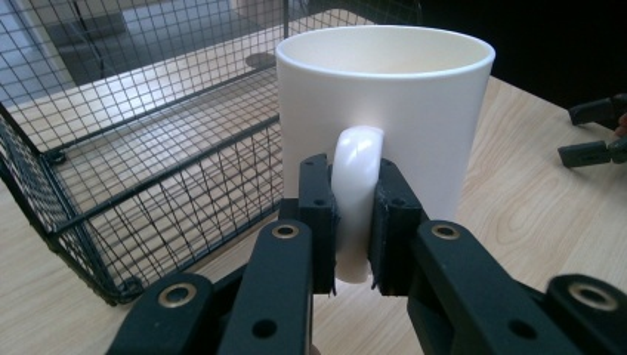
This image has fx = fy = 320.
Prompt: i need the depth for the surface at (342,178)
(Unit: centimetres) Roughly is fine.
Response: about 9 centimetres

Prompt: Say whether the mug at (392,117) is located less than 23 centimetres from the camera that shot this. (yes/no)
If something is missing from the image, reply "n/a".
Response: yes

